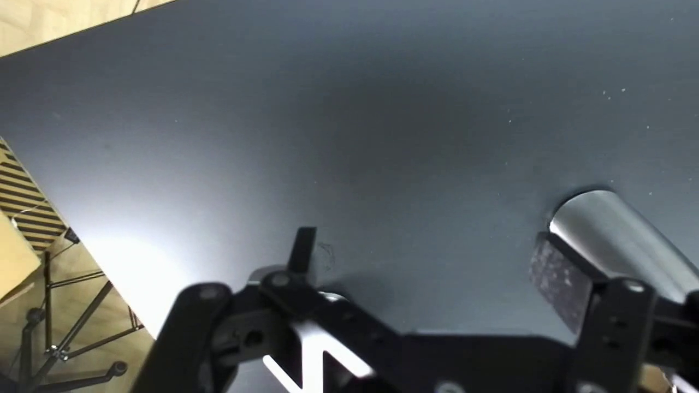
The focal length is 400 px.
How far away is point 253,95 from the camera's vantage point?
1.488 feet

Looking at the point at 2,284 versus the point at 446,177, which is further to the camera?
the point at 2,284

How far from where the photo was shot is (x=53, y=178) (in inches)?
20.33

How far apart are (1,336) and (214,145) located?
6.484 feet

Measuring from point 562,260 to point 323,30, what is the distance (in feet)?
1.17

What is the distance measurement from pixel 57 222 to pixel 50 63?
120.2cm

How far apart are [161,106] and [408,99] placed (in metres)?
0.28

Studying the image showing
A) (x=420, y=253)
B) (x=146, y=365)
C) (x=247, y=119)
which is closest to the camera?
(x=146, y=365)

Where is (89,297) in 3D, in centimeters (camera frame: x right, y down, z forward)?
(-105.5, 40.1, 161.4)

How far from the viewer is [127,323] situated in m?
1.68

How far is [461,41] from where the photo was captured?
1.384 feet

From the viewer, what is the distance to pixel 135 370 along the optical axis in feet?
6.34

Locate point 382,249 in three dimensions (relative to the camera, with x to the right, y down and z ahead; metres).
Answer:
(0.043, 0.072, 0.559)

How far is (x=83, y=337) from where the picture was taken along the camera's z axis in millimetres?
1702

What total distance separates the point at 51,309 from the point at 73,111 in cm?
157.2

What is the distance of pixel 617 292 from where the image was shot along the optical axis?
11.1cm

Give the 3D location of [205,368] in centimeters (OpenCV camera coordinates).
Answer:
(-3.0, 3.5, 8.3)

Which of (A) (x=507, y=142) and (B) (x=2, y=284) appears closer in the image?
(A) (x=507, y=142)

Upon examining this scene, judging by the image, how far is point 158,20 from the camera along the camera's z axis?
0.42 m

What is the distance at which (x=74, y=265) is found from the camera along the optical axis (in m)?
1.56

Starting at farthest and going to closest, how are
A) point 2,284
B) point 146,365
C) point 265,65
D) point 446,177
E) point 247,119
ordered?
1. point 2,284
2. point 446,177
3. point 247,119
4. point 265,65
5. point 146,365

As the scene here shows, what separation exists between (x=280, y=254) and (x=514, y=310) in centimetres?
36.6

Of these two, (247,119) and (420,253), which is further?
(420,253)
